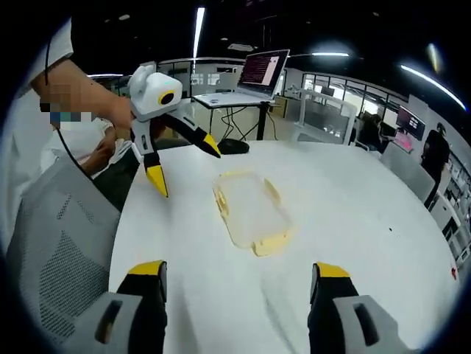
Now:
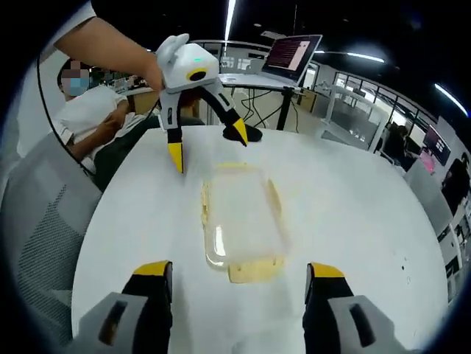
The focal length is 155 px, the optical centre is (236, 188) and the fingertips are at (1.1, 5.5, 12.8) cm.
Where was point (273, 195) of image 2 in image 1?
[271, 189]
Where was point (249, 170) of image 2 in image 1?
[246, 174]
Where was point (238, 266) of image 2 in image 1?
[260, 242]
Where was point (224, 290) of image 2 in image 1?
[251, 262]
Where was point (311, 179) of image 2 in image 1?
[297, 175]
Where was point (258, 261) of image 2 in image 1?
[272, 236]
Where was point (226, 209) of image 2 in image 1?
[238, 205]
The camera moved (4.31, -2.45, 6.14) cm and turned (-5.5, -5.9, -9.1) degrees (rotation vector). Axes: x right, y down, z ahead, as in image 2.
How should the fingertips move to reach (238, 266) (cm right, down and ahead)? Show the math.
In image 1: (260, 242)
Lens distortion: too large to triangulate
Depth by eye ~ 15.6 cm
Right of the camera ~ 0.2 cm
Down from the camera ~ 8.6 cm
Offset = (right, down, depth) - fingertips = (0.2, 8.6, 15.6) - (1.1, 5.5, 12.8) = (-0.9, 3.1, 2.8) cm
Between the fingers? no
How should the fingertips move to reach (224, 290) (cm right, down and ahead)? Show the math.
In image 1: (251, 262)
Lens distortion: too large to triangulate
Depth by eye ~ 14.5 cm
Right of the camera ~ -1.3 cm
Down from the camera ~ 11.4 cm
Offset = (right, down, depth) - fingertips = (-1.3, 11.4, 14.5) - (1.1, 5.5, 12.8) = (-2.4, 5.9, 1.7) cm
Between the fingers? no
